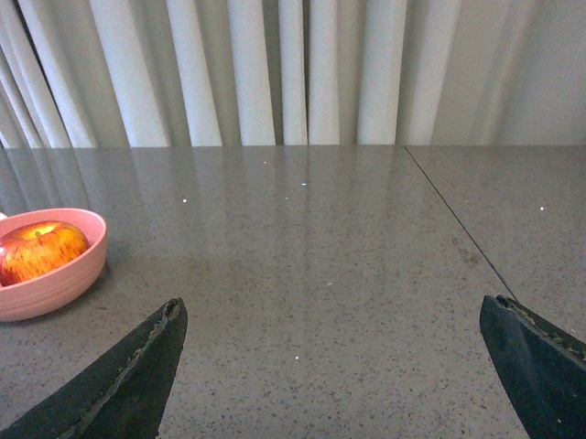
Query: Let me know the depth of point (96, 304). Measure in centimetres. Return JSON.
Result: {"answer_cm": 31.9}
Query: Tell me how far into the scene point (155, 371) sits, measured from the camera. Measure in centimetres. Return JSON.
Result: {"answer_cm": 8.1}
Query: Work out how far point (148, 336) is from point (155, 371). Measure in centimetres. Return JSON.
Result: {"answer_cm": 0.8}
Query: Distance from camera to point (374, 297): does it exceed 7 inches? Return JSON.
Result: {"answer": true}
